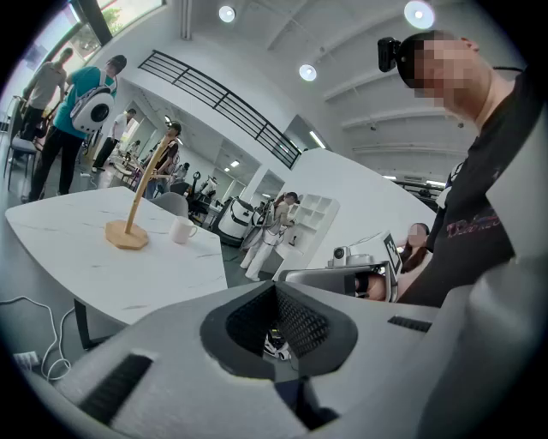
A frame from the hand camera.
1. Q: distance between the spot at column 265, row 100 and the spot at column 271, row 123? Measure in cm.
About 74.4 centimetres.
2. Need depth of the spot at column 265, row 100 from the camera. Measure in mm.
Close to 3106 millimetres.
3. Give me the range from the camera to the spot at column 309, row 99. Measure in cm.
The spot at column 309, row 99 sits about 339.7 centimetres away.
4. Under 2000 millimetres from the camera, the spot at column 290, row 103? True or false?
False.
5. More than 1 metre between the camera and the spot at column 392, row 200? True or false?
True.
